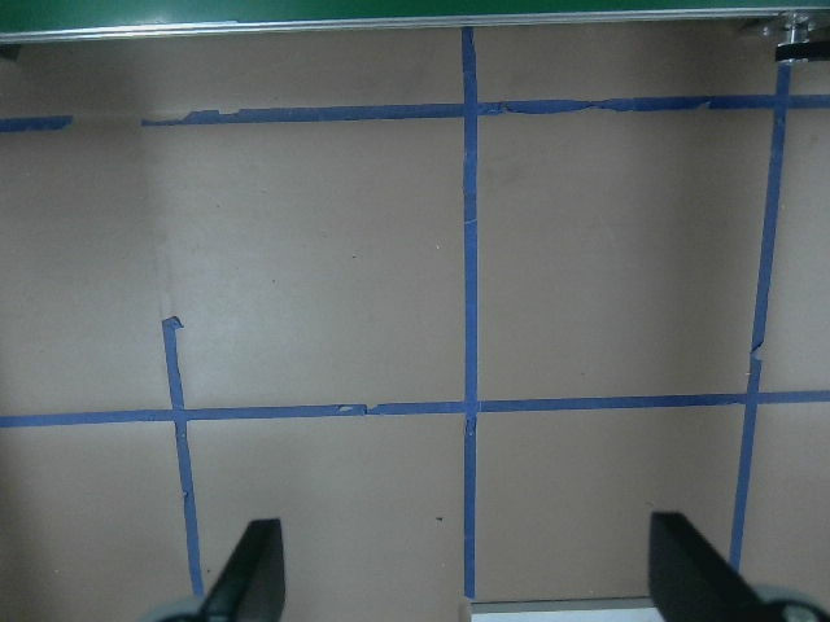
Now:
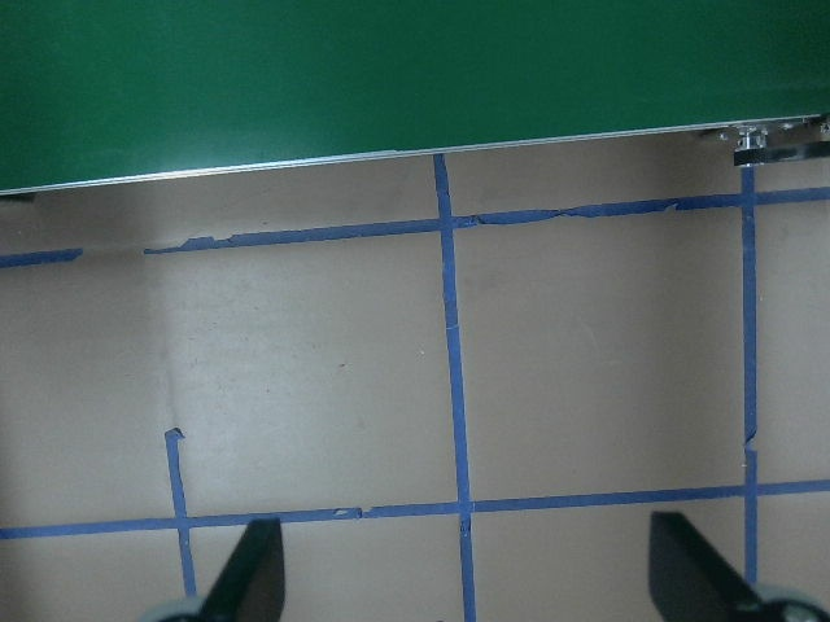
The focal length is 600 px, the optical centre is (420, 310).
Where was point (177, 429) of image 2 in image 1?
[175, 318]
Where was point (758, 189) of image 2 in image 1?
[792, 92]
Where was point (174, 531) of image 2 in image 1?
[170, 424]
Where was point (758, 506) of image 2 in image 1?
[757, 414]
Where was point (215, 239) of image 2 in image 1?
[221, 113]
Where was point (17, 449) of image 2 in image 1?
[1, 333]
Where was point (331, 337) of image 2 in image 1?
[342, 226]
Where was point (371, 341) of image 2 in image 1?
[385, 232]
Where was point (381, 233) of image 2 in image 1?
[401, 116]
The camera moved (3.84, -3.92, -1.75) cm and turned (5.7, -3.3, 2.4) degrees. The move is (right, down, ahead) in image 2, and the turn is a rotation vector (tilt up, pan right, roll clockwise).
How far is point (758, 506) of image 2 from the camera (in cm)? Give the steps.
Match in image 1: (757, 414)
Lens distortion: small
With the camera's turn undone = (757, 414) rotated by (-5.7, 3.3, -2.4) degrees = (818, 466)
Shift in x = 818 - 758 = 60 px
Pixels from centre = 818 - 420 = 398 px
Depth = (focal length × move right - pixels from centre × move ahead) / shift = (600 × 3.84 - 398 × (-1.75)) / 60 = (2304 - (-696.5)) / 60 = 3000.5 / 60 = 50.0 cm
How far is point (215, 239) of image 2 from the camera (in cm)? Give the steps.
Match in image 1: (221, 113)
Lens distortion: small
With the camera's turn undone = (221, 113) rotated by (-5.7, 3.3, -2.4) degrees = (257, 187)
Shift in y = 187 - 239 = -52 px
Pixels from centre = 187 - 310 = -123 px
Depth = (focal length × move down - pixels from centre × move ahead) / shift = (600 × (-3.92) - (-123) × (-1.75)) / (-52) = (-2352 - 215.25) / (-52) = -2567.25 / (-52) = 49.4 cm
